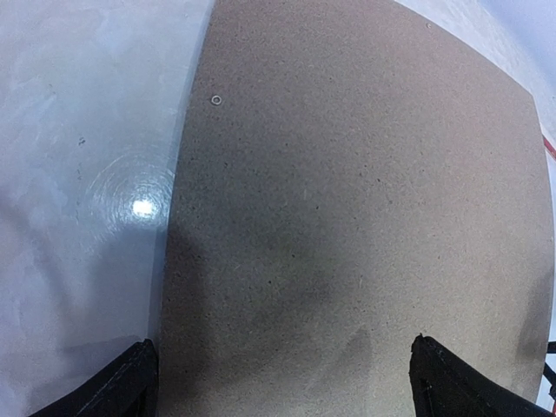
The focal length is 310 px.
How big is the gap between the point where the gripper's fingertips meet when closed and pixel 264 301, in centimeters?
2.4

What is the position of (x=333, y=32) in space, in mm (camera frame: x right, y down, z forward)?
(30, -98, 150)

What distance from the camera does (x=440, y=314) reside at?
14.4 cm

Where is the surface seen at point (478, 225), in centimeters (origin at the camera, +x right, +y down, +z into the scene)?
(12.7, 1.0, 16.7)

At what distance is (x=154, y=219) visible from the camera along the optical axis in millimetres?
102

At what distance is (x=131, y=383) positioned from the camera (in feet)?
0.245

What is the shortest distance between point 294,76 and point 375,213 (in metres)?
0.074

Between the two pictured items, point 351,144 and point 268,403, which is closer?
point 268,403

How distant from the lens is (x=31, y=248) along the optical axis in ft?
0.268

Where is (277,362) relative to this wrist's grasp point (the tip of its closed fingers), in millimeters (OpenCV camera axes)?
(-2, 9, 15)

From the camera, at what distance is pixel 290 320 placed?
0.114 m

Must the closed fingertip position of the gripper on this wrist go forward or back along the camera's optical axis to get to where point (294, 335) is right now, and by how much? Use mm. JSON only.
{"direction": "forward", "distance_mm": 19}

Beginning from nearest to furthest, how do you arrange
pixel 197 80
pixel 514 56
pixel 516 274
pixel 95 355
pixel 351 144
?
pixel 95 355, pixel 197 80, pixel 351 144, pixel 516 274, pixel 514 56

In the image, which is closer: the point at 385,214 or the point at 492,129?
the point at 385,214

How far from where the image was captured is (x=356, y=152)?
0.139m

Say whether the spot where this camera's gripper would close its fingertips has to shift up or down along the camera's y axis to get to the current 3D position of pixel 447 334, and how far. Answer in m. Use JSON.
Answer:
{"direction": "down", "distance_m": 0.020}

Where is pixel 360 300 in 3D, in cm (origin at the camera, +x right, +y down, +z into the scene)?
(3.6, 4.0, 12.7)

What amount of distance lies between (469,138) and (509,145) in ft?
0.236

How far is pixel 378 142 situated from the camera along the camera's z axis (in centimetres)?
14.5

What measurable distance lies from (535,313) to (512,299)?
0.189 ft

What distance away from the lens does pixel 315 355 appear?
115 millimetres

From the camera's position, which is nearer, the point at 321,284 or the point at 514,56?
the point at 321,284

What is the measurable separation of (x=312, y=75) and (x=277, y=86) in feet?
0.070

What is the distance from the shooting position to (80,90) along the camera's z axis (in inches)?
3.71

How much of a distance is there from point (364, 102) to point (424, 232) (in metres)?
0.074

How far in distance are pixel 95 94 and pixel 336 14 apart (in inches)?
5.46

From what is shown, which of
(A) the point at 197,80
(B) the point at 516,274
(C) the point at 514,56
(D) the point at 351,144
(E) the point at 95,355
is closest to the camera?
(E) the point at 95,355
